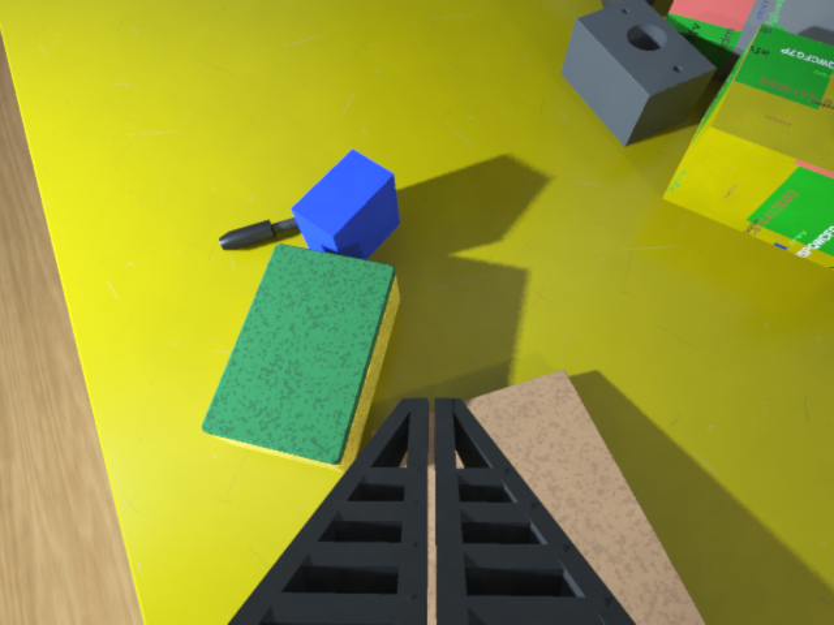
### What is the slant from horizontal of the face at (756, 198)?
approximately 90 deg

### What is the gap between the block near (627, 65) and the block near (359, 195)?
approximately 159 mm

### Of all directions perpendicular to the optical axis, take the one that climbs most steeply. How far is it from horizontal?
approximately 24 deg

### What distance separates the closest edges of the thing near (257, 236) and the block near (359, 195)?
approximately 10 mm

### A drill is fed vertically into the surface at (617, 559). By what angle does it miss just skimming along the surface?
approximately 77 deg

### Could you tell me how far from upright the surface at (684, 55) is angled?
approximately 90 deg

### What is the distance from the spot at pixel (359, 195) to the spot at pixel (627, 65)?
approximately 187 mm

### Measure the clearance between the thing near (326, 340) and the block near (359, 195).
approximately 4 mm

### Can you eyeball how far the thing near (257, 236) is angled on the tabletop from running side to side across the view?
approximately 19 deg

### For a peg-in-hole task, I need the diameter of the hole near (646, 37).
approximately 25 mm

